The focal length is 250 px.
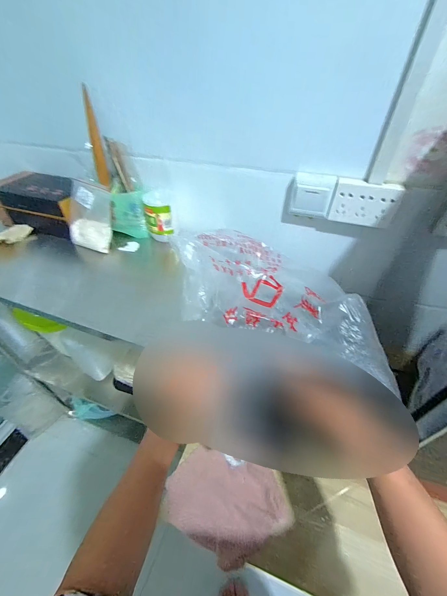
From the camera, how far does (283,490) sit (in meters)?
0.535

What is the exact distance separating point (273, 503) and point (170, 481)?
225 millimetres

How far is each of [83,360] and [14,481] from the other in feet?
2.857

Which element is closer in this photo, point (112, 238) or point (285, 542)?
point (285, 542)

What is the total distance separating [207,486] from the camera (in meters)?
0.545

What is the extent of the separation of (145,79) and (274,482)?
0.942m

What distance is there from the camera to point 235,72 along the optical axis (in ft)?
1.981

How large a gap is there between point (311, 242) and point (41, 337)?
1.089 m

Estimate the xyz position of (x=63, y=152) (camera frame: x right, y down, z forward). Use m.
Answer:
(-0.686, -0.624, 1.086)

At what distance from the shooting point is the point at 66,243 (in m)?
0.841

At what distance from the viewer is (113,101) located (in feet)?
1.920

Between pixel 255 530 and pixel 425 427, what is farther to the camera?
pixel 255 530

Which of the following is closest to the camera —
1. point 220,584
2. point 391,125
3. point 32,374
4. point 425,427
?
point 425,427

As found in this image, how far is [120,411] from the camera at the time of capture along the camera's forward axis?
1.240 m

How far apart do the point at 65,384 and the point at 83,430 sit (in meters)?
0.301

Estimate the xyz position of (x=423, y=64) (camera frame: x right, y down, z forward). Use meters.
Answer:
(0.310, -0.362, 0.392)

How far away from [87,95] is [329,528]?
3.441 feet

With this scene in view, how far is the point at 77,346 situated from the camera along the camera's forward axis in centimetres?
82.4

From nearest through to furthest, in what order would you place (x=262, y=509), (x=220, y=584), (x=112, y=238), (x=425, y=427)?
(x=425, y=427) → (x=262, y=509) → (x=112, y=238) → (x=220, y=584)

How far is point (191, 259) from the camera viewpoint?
0.493 metres

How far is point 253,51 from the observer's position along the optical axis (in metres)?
0.577

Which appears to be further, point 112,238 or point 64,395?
point 64,395

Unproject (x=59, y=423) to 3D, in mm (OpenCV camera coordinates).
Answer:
(-853, 651, 1316)
